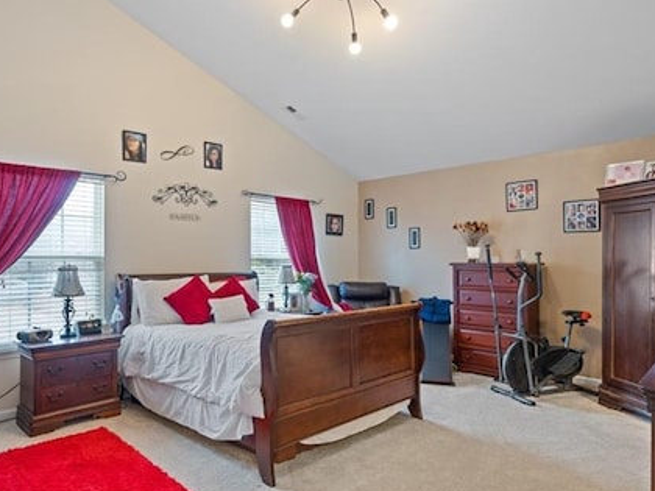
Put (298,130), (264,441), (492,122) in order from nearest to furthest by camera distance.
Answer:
(264,441), (492,122), (298,130)

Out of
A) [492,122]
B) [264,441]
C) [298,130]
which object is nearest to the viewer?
[264,441]

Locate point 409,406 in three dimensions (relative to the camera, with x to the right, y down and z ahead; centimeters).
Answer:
(68, 136, 386)

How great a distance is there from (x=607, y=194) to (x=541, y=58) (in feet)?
4.49

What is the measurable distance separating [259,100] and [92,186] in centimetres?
218

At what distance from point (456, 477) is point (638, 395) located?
2.16m

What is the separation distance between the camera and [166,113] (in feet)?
15.4

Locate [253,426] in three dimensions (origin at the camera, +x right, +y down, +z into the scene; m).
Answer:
(-0.47, 1.14, 2.82)

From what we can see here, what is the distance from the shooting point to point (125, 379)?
4.07m

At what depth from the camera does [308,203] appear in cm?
614

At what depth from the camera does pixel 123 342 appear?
4031mm

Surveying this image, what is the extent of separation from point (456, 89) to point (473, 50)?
0.55 meters

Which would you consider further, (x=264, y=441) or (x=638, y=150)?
(x=638, y=150)

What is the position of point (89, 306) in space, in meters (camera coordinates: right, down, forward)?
(-2.26, 0.58, 4.20)

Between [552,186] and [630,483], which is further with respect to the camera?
[552,186]

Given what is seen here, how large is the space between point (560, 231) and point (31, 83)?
17.5 ft

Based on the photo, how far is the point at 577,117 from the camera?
4580 mm

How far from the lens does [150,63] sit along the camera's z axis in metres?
4.57

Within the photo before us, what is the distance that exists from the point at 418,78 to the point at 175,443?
3.85 m

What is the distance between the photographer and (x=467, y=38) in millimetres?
3909

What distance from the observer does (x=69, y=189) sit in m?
3.94

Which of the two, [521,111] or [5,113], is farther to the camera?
[521,111]

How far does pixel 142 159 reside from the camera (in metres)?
4.52
